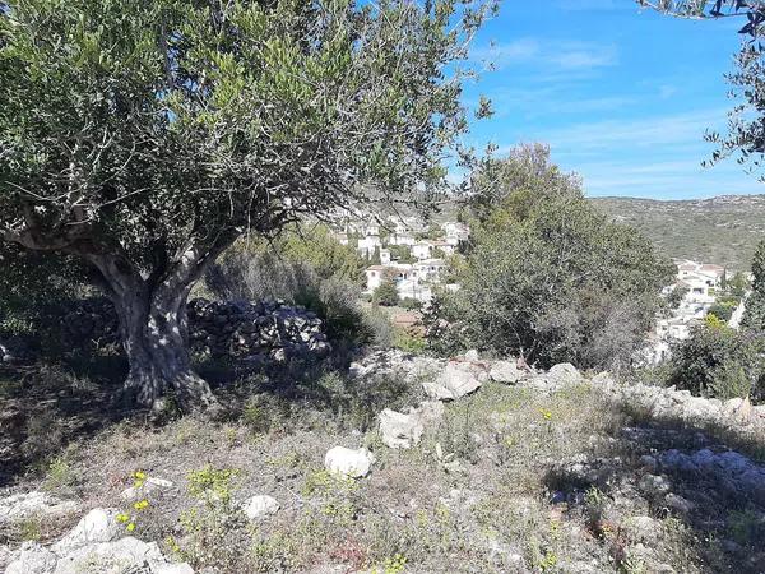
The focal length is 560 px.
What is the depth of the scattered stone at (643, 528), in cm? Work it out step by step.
Opposite edges: (626, 528), (661, 528)
Physical size ~ 29.0 cm
Size in pixels = 661 - 626 = 35 px
Depth = focal length * physical size / size in pixels = 560 * 29.0 / 35 = 464.0 cm
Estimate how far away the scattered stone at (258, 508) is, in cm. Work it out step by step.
Opposite edges: (242, 511), (277, 500)
Physical size ~ 30.8 cm
Size in pixels = sqrt((277 - 242)**2 + (511 - 500)**2) = 37 px
Depth = focal length * physical size / size in pixels = 560 * 30.8 / 37 = 466.2 cm
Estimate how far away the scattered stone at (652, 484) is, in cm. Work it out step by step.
Opposite edges: (639, 483), (670, 487)
Physical size ~ 30.7 cm
Size in pixels = sqrt((670 - 639)**2 + (487 - 483)**2) = 31 px
Depth = focal length * physical size / size in pixels = 560 * 30.7 / 31 = 554.6 cm
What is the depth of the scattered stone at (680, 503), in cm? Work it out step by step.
Opposite edges: (664, 496), (692, 510)
Physical size ~ 27.6 cm
Size in pixels = sqrt((692 - 664)**2 + (510 - 496)**2) = 31 px
Depth = focal length * physical size / size in pixels = 560 * 27.6 / 31 = 498.6 cm
